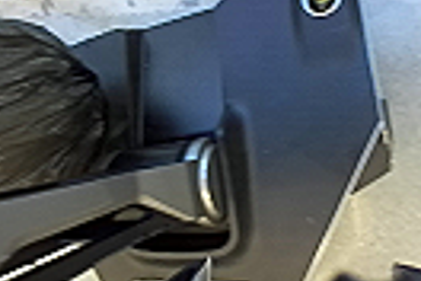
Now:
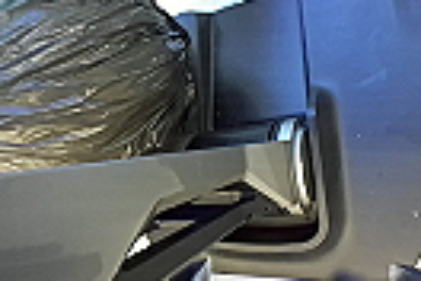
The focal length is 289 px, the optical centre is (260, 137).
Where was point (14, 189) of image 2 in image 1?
out of view
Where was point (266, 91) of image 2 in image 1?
[193, 104]
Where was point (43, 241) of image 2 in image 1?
out of view
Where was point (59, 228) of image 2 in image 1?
out of view
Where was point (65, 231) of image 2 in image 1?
out of view
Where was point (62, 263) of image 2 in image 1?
out of view
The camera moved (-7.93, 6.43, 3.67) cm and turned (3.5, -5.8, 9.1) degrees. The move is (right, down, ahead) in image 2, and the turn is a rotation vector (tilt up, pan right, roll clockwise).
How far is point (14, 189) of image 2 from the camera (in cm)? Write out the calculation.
Same point in image 1: out of view, so can't triangulate
Estimated depth ~ 11.1 cm
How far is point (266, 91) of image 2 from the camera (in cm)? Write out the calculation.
Same point in image 1: (193, 104)
Lens distortion: small
Without the rotation = (193, 104) rotated by (-3.5, 5.8, -9.1) degrees = (220, 131)
Parallax in x = 220 - 266 = -46 px
Pixels from centre = 220 - 260 = -40 px
Depth = (focal length * move right - pixels from centre * move ahead) / parallax = (289 * (-7.93) - (-40) * 3.67) / (-46) = (-2291.77 - (-146.8)) / (-46) = -2144.97 / (-46) = 46.6 cm
